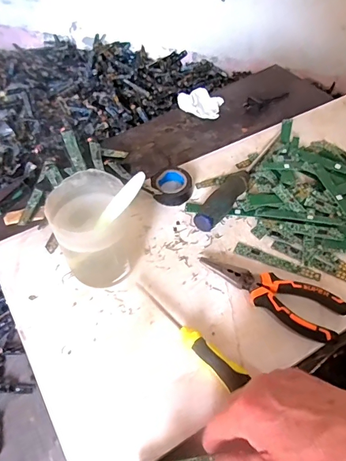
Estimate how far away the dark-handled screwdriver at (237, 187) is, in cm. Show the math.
Edge pixels: (280, 132), (196, 227)
True span across the view ≈ 16.5 cm
Span in pixels = √((280 - 196)² + (227 - 132)²) = 127 px
Focal length ≈ 400 px
Distance = focal length · true span / span in pixels = 400 · 16.5 / 127 = 52.0 cm
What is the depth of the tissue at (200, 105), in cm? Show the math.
Edge pixels: (178, 94), (219, 111)
True span across the view ≈ 7.2 cm
Span in pixels = √((219 - 178)² + (111 - 94)²) = 44 px
Distance = focal length · true span / span in pixels = 400 · 7.2 / 44 = 65.5 cm
